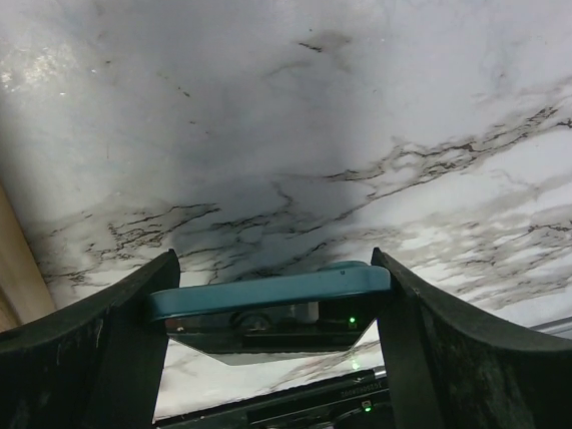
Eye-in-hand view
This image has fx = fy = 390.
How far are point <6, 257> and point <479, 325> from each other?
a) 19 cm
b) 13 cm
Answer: b
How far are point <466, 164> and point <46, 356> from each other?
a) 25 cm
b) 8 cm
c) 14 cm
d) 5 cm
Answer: c
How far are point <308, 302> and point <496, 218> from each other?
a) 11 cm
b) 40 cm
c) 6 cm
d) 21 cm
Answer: a
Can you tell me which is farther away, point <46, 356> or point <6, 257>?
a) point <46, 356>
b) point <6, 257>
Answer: b
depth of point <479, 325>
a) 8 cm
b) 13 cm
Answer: a
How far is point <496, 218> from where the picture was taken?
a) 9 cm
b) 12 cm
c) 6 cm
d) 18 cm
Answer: d
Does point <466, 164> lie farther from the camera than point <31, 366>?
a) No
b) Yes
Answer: b
